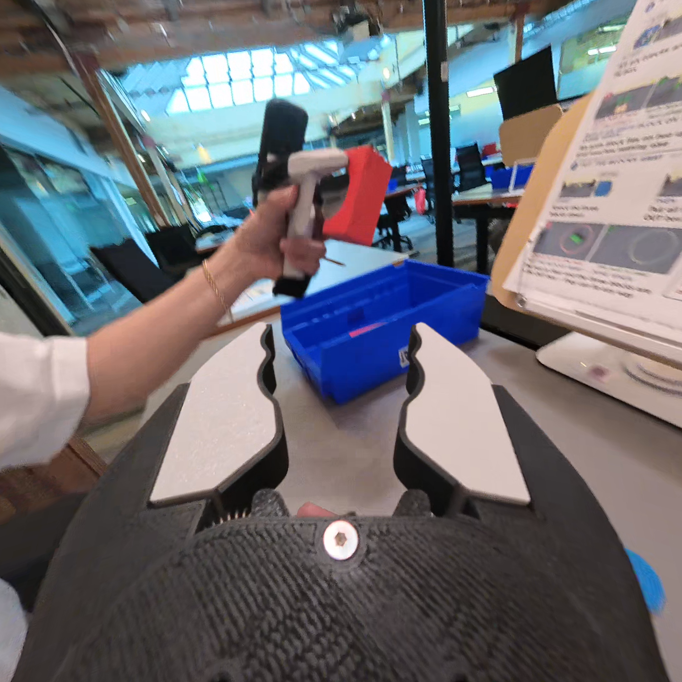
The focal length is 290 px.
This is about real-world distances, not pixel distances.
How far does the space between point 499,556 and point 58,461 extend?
1016 millimetres

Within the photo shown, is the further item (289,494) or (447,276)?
(447,276)

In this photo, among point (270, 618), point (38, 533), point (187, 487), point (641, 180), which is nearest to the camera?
point (270, 618)

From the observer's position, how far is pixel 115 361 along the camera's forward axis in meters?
0.316

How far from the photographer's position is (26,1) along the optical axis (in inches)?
115.67

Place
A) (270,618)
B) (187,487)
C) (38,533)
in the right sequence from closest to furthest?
1. (270,618)
2. (187,487)
3. (38,533)

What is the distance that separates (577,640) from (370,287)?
0.557 m

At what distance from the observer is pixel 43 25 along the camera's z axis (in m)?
3.108

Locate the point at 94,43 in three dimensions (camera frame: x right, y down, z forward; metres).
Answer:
(-2.908, -3.516, 3.378)

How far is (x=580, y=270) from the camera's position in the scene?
0.293 m

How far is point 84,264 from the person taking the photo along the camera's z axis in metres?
4.493

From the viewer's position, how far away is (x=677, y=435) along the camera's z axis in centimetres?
26.8

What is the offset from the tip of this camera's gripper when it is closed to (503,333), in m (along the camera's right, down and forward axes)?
(0.273, -0.005, 0.336)

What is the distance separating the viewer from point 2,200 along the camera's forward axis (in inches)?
138.22

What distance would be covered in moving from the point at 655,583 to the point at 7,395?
49.4cm

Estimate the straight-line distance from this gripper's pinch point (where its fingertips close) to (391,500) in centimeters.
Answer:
21.3

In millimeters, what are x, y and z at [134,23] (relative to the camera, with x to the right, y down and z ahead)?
(-2466, -3783, 3411)

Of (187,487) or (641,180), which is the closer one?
(187,487)

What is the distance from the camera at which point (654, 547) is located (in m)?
0.204

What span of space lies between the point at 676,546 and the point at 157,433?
1.095ft

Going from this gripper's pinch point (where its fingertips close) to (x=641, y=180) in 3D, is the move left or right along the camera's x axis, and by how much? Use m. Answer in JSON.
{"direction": "right", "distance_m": 0.272}

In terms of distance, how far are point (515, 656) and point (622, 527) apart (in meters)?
0.281

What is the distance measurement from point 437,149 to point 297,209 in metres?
0.717

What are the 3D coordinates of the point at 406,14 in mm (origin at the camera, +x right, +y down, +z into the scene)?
(1051, -5202, 4562)

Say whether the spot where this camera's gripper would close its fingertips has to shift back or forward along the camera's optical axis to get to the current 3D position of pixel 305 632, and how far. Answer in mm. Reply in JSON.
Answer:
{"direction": "back", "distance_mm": 105}

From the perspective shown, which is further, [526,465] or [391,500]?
[391,500]

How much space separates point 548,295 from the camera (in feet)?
1.036
